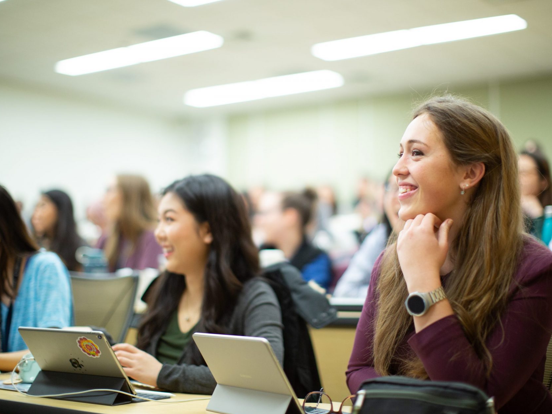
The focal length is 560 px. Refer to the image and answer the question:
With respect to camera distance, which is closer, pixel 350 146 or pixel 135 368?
pixel 135 368

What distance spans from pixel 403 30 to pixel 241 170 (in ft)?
17.1

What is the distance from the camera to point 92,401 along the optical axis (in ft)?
4.78

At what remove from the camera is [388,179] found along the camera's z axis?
3.09 metres

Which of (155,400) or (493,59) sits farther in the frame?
(493,59)

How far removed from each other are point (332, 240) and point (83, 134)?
17.3 ft

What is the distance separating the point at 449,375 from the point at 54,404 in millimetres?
987

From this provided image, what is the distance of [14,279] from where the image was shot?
217 cm

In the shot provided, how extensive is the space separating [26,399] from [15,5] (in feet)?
14.8

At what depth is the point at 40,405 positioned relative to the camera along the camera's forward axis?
143 centimetres

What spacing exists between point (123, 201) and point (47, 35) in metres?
2.63

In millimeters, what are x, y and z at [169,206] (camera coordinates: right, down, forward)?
(-402, -3, 2112)

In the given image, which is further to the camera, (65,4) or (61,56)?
(61,56)

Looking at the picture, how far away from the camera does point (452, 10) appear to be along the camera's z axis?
16.6 feet

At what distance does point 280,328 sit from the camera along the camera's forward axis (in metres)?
1.84

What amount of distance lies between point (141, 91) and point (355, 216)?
377cm

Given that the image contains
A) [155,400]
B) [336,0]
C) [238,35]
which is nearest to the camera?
[155,400]

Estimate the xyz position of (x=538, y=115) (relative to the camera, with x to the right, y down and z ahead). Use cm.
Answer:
(364, -127, 777)

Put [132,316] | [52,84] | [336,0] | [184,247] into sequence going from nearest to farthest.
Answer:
[184,247], [132,316], [336,0], [52,84]

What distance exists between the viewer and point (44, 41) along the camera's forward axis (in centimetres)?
609

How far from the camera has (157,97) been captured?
8985mm

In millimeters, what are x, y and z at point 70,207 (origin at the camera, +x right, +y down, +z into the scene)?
(-1409, 3, 3846)

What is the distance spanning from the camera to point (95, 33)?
5.81 meters
